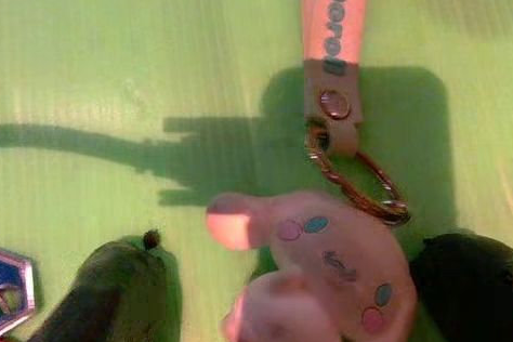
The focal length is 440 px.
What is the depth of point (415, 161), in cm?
11.1
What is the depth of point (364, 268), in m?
0.09
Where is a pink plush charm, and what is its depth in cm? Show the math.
Location: (340, 283)
Edge pixels: (234, 305), (415, 305)
Span in pixels = 415 - 234 = 181 px
Physical span ≈ 3.6 cm
Depth = focal length * physical span / span in pixels = 440 * 3.6 / 181 = 8.8 cm
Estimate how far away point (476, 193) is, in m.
0.11
